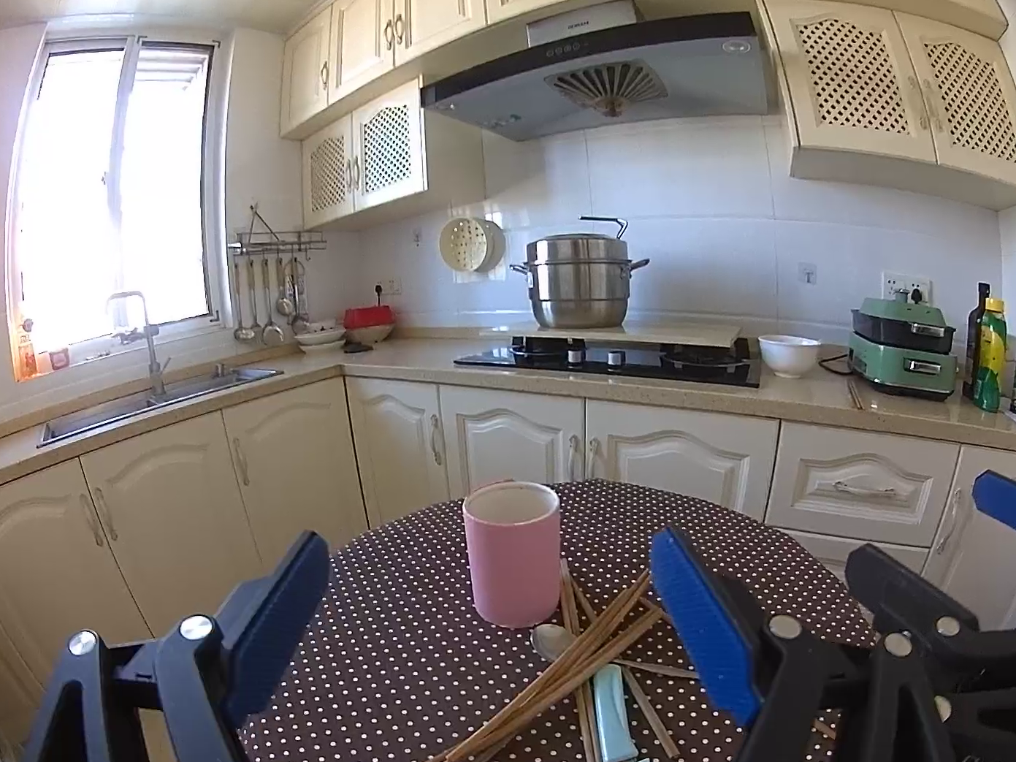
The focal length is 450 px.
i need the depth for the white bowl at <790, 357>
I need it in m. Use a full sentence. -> In camera coordinates, the white bowl at <790, 357> has a depth of 0.791 m.
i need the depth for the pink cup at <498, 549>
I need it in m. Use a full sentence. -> In camera coordinates, the pink cup at <498, 549> has a depth of 0.344 m.
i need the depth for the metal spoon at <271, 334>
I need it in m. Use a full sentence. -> In camera coordinates, the metal spoon at <271, 334> has a depth of 1.663 m.
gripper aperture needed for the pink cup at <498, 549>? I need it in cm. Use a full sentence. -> From the image, the width of the pink cup at <498, 549> is estimated at 7.7 cm.
